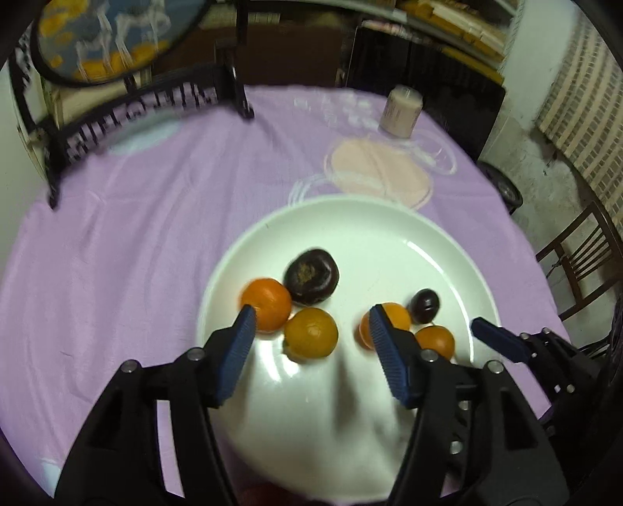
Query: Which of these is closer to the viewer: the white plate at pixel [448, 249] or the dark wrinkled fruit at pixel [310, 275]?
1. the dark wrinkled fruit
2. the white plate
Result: 1
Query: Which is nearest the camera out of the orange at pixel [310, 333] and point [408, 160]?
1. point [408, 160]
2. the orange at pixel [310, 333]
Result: 2
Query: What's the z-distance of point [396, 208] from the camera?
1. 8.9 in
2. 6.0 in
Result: 1
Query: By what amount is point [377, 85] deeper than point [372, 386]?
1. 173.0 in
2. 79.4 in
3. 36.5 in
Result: 2
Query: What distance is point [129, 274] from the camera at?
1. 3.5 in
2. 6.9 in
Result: 2
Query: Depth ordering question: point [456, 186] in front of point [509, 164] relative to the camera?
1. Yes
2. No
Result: 1
